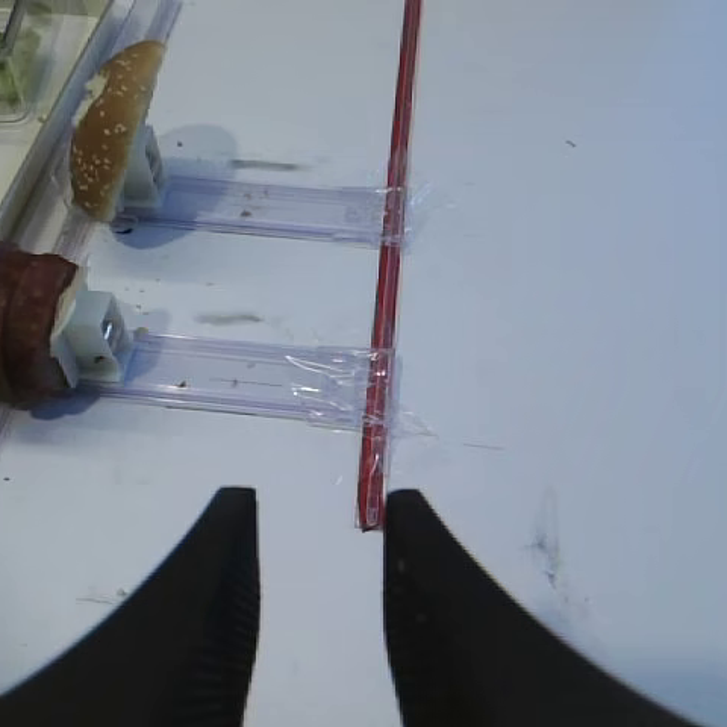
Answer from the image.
The sideways correction needed to align the end effector with the patties at pixel column 5, row 321 is 0.122 metres left.
Only counting the approach direction, the patties at pixel column 5, row 321 is forward of the fingertip plane by 0.173 metres.
